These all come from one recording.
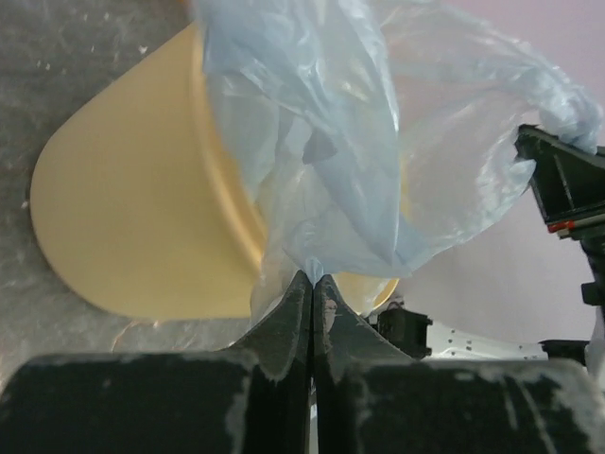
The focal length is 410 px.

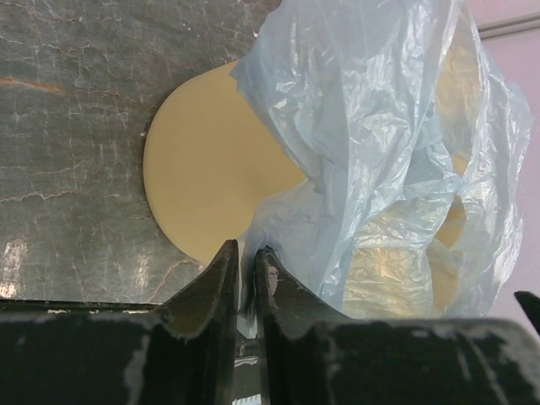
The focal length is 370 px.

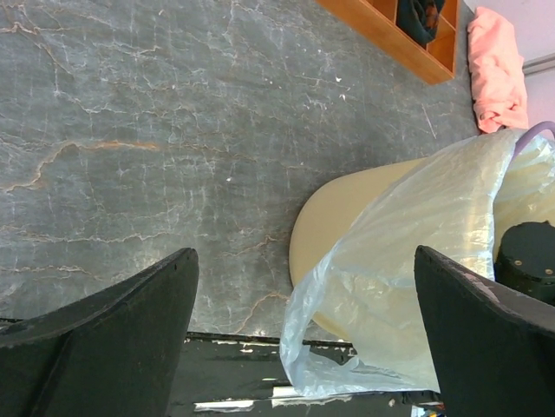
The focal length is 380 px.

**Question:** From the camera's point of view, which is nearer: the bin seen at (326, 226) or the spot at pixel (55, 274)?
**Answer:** The spot at pixel (55, 274)

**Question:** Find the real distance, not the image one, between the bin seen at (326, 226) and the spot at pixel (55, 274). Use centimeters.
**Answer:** 25.0 cm

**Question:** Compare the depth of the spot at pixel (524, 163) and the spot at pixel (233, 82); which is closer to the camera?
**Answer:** The spot at pixel (524, 163)

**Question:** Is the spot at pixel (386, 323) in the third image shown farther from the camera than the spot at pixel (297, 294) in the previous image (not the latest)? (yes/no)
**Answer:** Yes

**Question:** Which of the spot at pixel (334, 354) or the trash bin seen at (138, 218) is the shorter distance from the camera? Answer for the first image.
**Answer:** The spot at pixel (334, 354)

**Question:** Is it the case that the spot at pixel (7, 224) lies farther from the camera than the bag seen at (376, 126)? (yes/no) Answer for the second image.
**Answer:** Yes

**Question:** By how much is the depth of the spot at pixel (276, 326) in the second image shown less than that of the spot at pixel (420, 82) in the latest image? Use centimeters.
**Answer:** 56.9 cm

